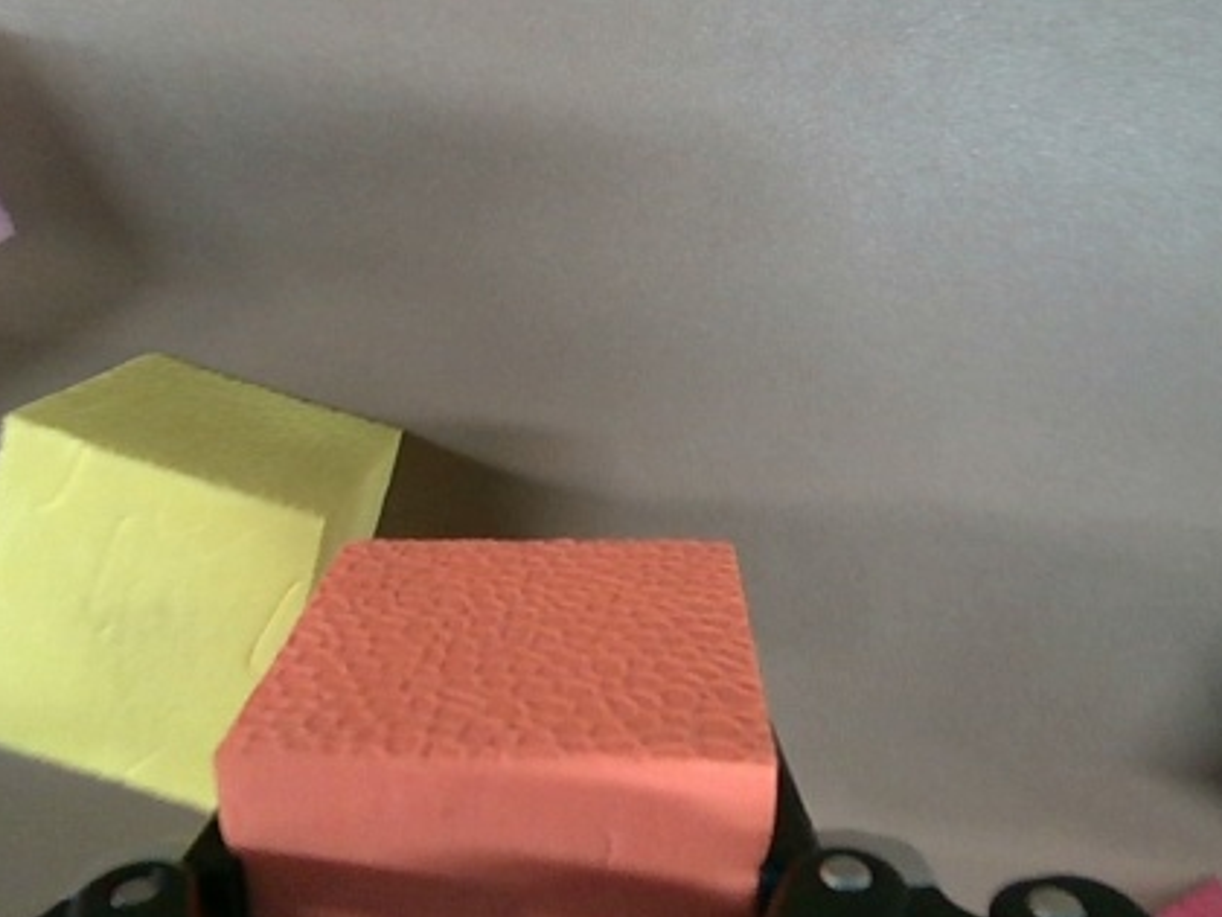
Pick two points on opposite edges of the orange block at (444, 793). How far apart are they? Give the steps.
Actual span ≈ 5.9 cm
Edges: (222, 793), (775, 793)
Apparent span = 775 − 222 = 553 px
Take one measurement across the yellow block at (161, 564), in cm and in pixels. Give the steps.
Actual span ≈ 8.2 cm
Edges: (96, 773), (220, 375)
Apparent span = √((220 − 96)² + (773 − 375)²) = 417 px
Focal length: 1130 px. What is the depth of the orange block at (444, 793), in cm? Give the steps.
Depth = focal length × actual span ÷ apparent span = 1130 × 5.9 ÷ 553 = 12.1 cm
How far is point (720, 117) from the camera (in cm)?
23.1
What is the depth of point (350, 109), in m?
0.23
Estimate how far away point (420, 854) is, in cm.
12.1
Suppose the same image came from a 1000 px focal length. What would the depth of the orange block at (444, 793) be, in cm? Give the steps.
Depth = focal length × actual span ÷ apparent span = 1000 × 5.9 ÷ 553 = 10.7 cm
